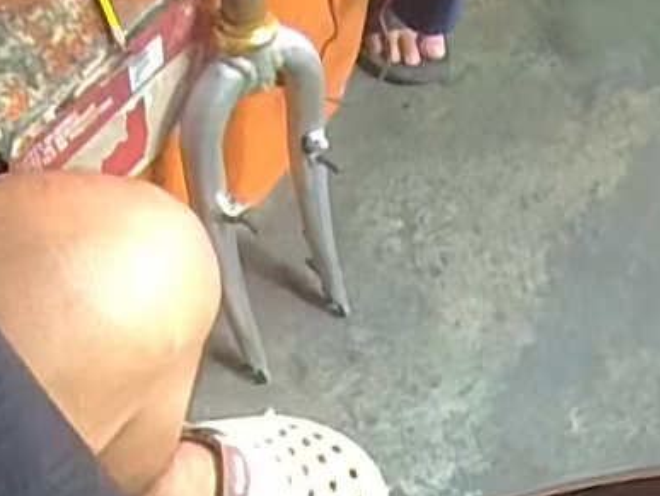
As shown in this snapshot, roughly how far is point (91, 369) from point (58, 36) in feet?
0.76

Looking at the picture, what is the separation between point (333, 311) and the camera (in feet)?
3.29

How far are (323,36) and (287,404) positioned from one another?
1.211ft

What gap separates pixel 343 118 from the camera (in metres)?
1.09

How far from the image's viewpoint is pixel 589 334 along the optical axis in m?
1.01

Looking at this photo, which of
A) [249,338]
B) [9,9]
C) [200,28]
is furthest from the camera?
[249,338]

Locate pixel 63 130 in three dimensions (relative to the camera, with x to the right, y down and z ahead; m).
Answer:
(-0.160, -0.070, 0.563)

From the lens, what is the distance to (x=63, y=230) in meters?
0.39

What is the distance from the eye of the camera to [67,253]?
1.275ft

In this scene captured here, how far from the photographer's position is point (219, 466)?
83.4 cm

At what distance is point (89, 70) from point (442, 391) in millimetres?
551

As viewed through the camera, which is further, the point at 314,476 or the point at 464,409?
the point at 464,409

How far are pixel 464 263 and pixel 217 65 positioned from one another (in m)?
0.48

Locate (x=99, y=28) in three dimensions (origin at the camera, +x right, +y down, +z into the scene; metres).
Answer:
(-0.135, -0.129, 0.547)

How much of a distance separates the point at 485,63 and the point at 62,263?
85.2 centimetres

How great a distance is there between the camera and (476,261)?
103.9 cm

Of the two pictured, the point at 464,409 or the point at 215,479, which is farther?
the point at 464,409

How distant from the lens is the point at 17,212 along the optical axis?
40.1 centimetres

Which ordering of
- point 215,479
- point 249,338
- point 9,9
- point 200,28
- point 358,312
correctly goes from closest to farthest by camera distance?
point 9,9, point 200,28, point 215,479, point 249,338, point 358,312

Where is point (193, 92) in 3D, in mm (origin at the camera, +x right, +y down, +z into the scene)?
(-95, -109, 662)

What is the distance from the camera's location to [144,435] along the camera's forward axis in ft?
1.66

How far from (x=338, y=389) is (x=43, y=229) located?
60.6 centimetres
